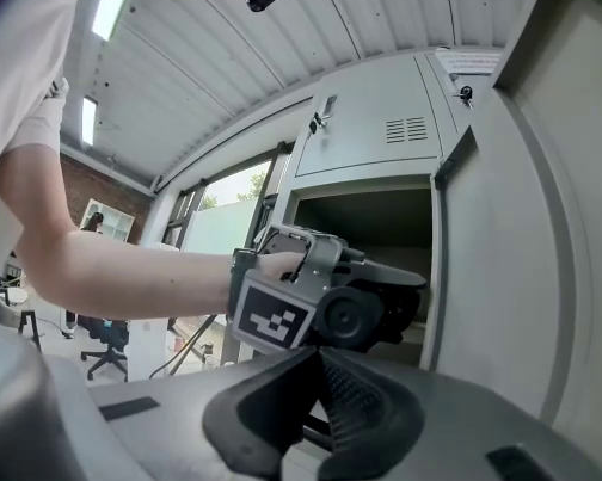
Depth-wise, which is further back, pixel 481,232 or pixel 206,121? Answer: Pixel 206,121.
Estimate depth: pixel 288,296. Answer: Approximately 10.8 centimetres.
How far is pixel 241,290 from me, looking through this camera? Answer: Approximately 11.3 centimetres.
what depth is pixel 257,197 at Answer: Approximately 167.7 centimetres.
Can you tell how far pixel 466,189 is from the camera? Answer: Approximately 13.7 centimetres.
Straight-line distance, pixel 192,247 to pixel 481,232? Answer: Approximately 255.3 centimetres.
